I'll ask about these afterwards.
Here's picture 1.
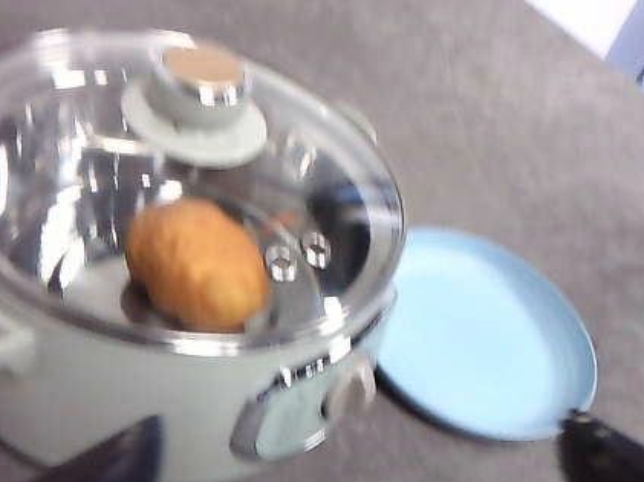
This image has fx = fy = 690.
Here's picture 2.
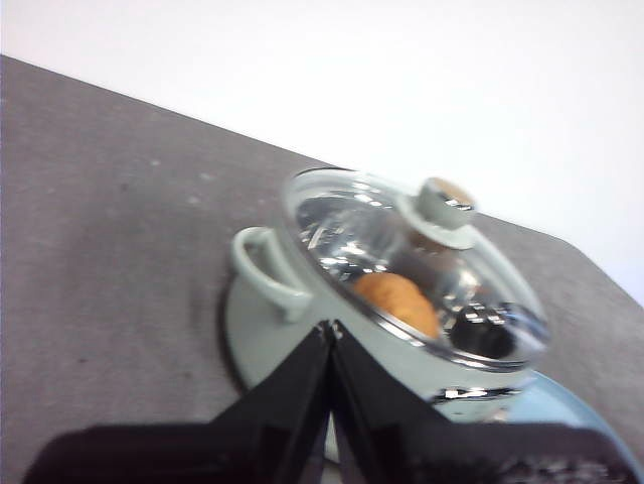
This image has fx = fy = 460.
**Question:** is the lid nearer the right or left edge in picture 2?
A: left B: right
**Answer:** B

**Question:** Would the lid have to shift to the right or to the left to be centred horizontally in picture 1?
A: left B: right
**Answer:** B

